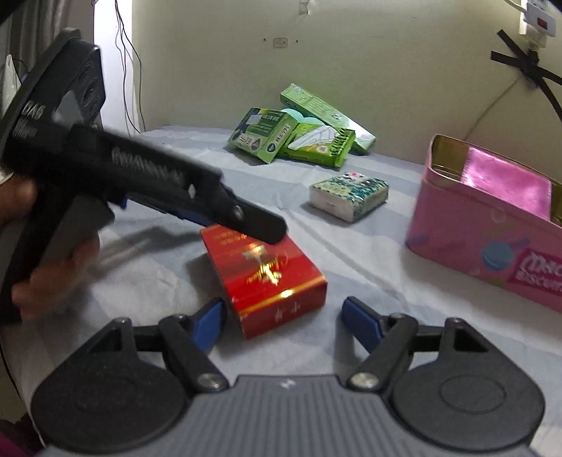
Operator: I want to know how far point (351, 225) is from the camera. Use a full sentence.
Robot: Along the camera's viewing axis, point (351, 225) is 0.267 m out.
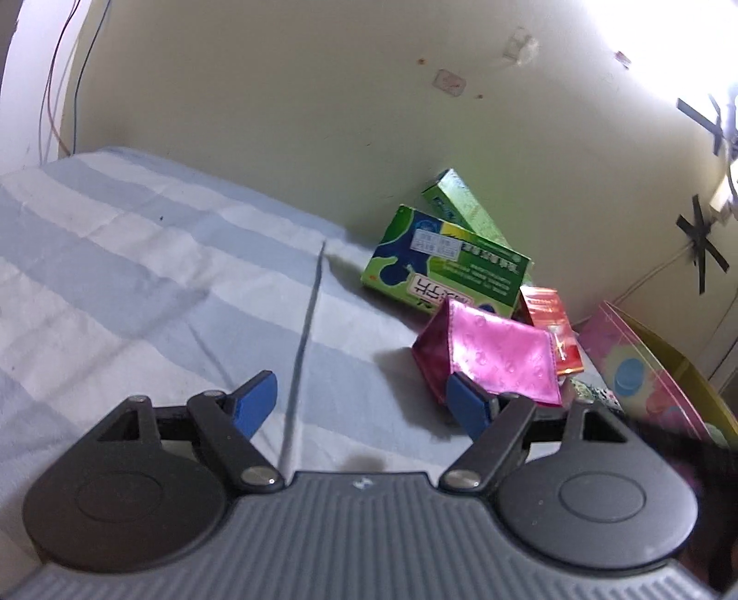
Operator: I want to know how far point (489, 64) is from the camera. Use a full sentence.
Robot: Along the camera's viewing axis, point (489, 64) is 0.279 m out.
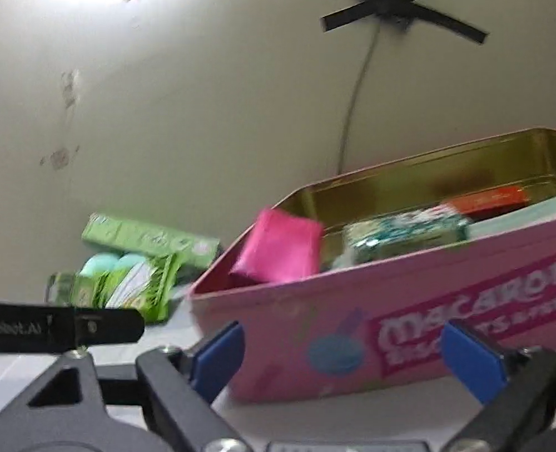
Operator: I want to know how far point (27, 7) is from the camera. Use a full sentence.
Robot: Along the camera's viewing axis, point (27, 7) is 0.479 m out.
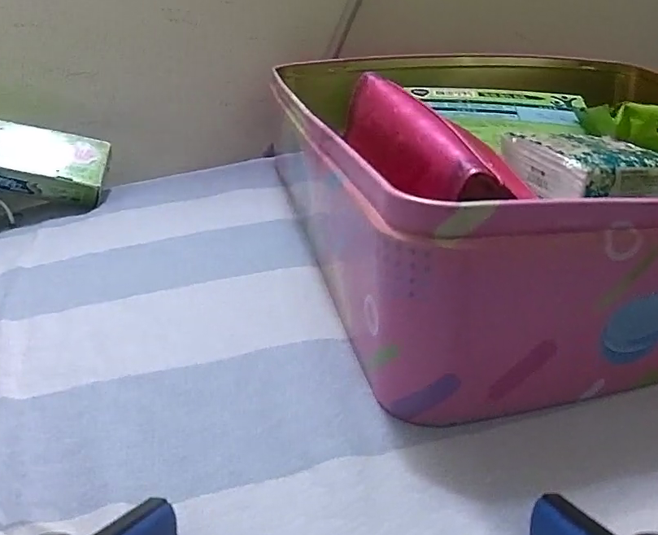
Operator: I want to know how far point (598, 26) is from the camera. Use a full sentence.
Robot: Along the camera's viewing axis, point (598, 26) is 0.436 m out.
